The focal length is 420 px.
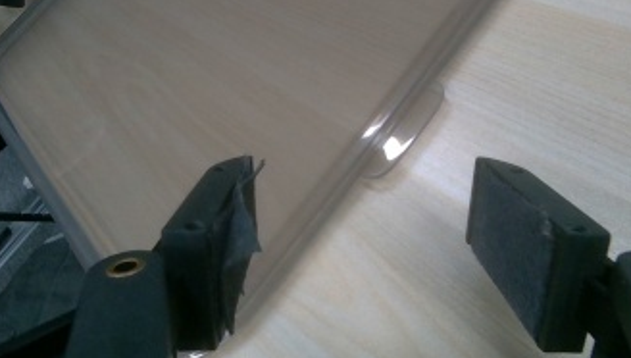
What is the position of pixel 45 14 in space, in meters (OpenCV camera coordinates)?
(-0.203, -0.124, 0.311)

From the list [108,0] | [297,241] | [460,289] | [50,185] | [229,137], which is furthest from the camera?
[108,0]

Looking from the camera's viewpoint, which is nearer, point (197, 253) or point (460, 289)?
point (197, 253)

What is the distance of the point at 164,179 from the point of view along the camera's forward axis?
193mm

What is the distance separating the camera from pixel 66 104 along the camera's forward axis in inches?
9.88

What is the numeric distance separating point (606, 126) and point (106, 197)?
20.8 centimetres

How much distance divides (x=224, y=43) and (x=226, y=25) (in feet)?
0.04

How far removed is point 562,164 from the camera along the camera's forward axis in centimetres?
12.7

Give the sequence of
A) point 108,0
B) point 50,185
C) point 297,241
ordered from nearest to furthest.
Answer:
1. point 297,241
2. point 50,185
3. point 108,0

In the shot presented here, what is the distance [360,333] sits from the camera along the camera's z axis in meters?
0.13

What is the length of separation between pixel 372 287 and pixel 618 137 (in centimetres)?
8.8

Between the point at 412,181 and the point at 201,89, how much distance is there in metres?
0.12

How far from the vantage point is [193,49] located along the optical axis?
0.22m

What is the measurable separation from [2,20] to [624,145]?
1.394ft

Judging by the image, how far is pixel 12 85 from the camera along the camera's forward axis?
28.6cm

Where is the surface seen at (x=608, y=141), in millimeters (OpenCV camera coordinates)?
(89, -11, 124)

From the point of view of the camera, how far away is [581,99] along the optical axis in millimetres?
132

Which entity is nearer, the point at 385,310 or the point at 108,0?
the point at 385,310

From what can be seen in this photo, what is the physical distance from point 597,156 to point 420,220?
0.06 m

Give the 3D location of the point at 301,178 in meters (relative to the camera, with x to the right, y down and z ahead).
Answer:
(-0.006, -0.001, 0.164)

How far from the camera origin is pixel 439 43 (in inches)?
6.37

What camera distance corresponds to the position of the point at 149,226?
0.610ft
